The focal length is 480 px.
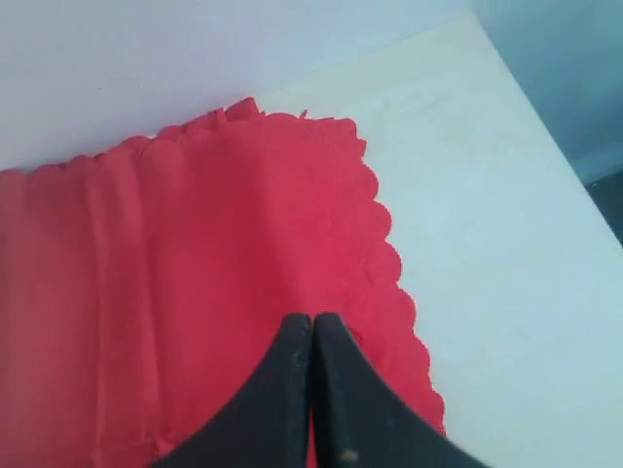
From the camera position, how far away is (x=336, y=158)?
419 millimetres

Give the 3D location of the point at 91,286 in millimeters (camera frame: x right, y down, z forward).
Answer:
(-183, 60, 408)

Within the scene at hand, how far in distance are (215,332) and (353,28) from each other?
27.9 cm

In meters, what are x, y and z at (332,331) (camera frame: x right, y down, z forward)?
(0.005, 0.025, 0.104)

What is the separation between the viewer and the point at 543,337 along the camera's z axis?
1.157ft

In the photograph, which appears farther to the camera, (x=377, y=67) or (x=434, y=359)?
(x=377, y=67)

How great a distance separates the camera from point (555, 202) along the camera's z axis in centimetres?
38.8

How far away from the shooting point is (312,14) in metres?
0.383

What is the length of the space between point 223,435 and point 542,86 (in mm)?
658

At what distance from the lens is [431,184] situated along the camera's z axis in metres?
0.408

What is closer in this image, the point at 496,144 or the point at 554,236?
the point at 554,236

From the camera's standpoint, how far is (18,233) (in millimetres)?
426

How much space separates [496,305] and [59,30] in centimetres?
36.4

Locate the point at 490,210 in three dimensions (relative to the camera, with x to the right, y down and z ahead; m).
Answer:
(0.147, -0.004, 0.393)

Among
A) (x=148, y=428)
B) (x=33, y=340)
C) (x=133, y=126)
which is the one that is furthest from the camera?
(x=133, y=126)

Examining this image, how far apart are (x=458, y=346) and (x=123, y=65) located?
329 millimetres

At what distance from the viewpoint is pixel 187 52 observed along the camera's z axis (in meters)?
0.375

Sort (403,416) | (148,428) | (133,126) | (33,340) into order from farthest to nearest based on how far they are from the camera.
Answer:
1. (133,126)
2. (33,340)
3. (148,428)
4. (403,416)

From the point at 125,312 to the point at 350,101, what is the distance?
0.270m

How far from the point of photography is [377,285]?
37.6 centimetres

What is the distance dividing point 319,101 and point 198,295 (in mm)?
207

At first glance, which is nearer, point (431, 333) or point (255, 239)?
point (431, 333)

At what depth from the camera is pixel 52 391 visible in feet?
1.230
